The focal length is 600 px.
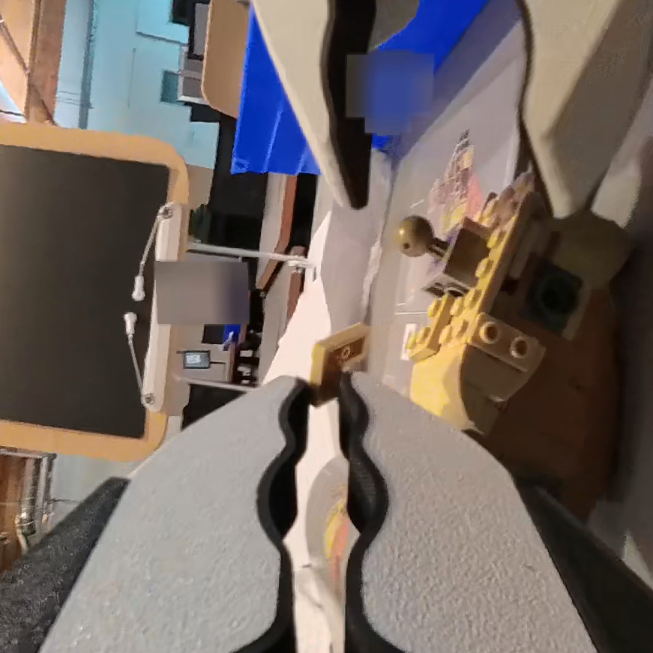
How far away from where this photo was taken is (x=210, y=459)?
9.6 centimetres

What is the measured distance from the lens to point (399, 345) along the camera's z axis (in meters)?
0.337

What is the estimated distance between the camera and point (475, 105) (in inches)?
11.19

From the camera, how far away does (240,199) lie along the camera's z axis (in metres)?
2.737

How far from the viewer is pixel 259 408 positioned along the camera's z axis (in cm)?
11.1

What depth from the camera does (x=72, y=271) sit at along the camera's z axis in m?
0.655

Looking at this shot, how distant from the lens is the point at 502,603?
0.228 ft

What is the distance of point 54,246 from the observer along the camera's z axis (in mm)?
659

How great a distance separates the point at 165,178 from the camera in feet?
2.148
